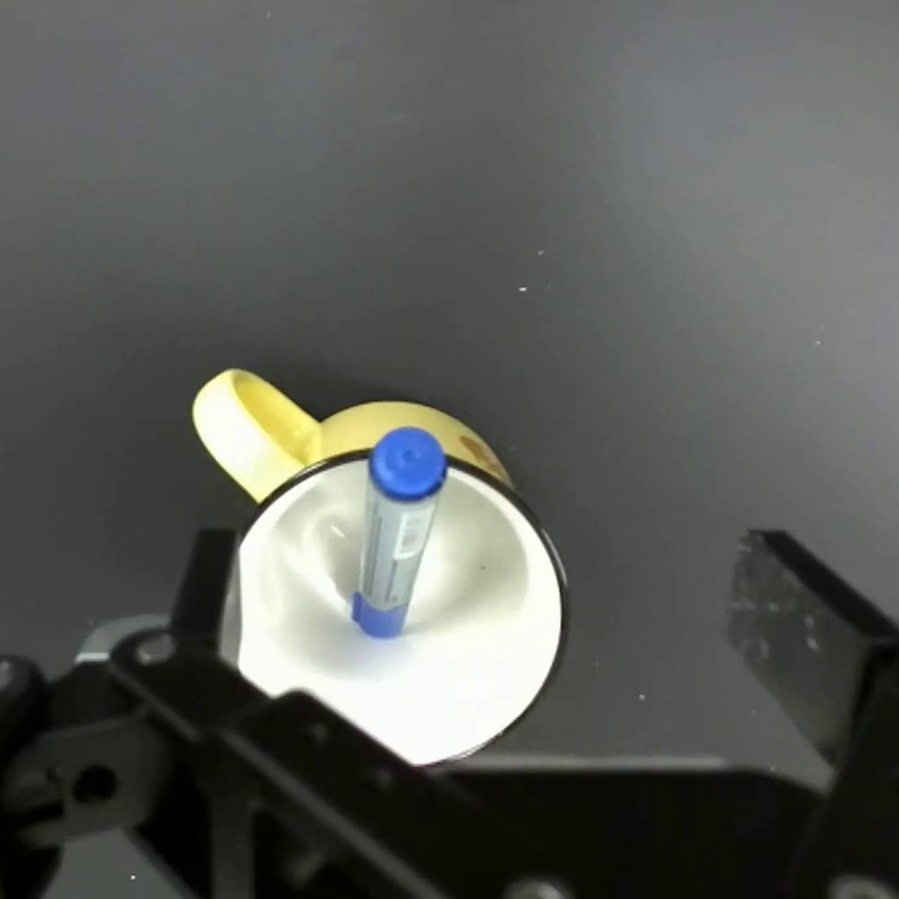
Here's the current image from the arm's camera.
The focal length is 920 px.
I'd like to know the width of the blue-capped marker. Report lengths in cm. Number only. 1.6
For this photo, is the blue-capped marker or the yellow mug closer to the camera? blue-capped marker
